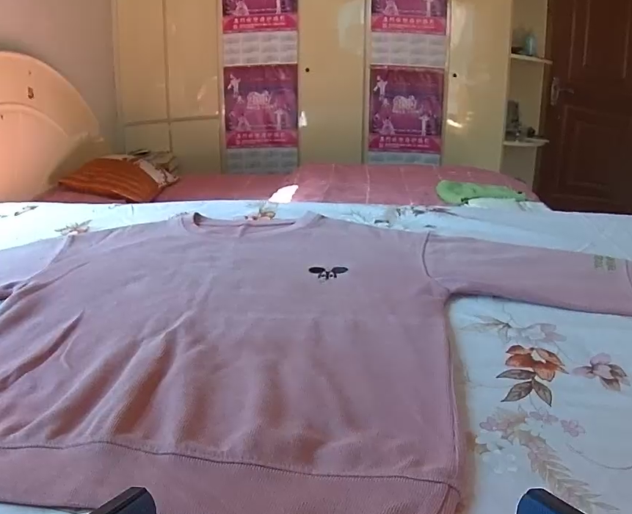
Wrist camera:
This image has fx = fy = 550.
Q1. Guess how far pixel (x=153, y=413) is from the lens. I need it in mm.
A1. 405

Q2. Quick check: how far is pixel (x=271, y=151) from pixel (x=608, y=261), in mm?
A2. 2391

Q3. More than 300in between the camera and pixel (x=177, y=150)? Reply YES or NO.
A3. NO

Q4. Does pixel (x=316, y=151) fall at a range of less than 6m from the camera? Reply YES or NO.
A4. YES

